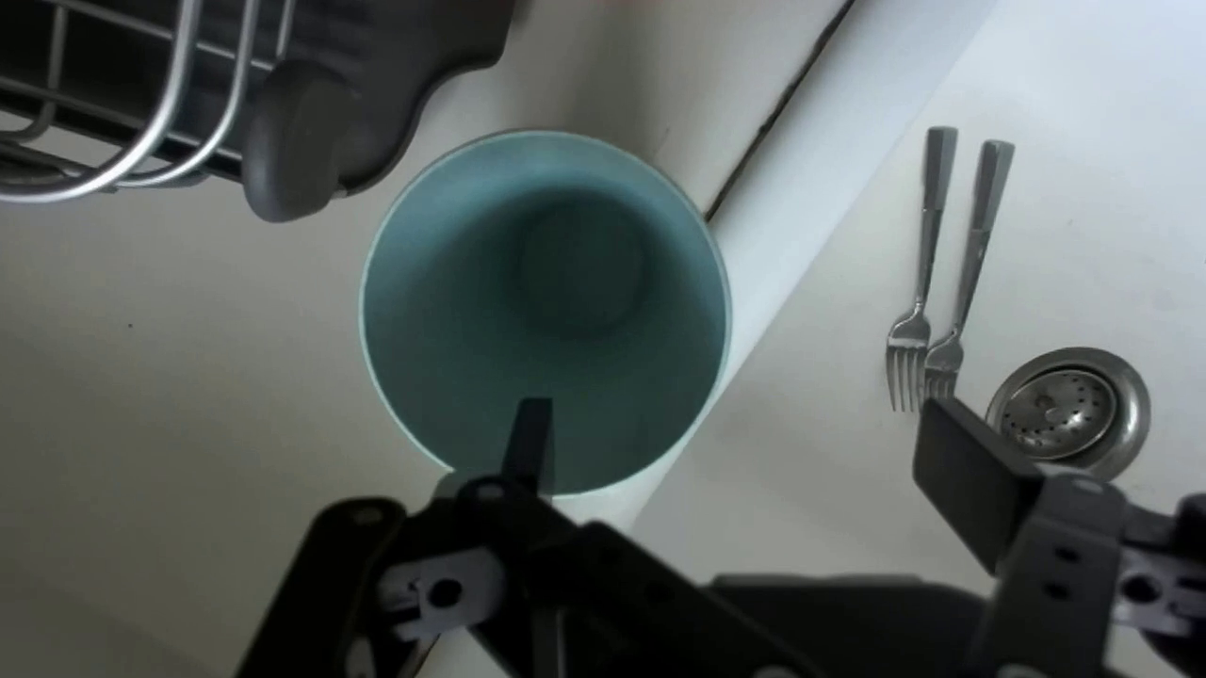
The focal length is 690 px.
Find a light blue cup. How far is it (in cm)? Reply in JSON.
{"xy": [565, 311], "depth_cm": 28.9}
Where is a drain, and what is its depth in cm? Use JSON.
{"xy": [1061, 411], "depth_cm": 50.1}
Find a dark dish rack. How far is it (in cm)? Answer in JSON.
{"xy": [301, 142], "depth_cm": 16.2}
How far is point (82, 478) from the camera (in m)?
0.319
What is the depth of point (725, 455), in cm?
49.0
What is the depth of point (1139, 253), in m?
0.461
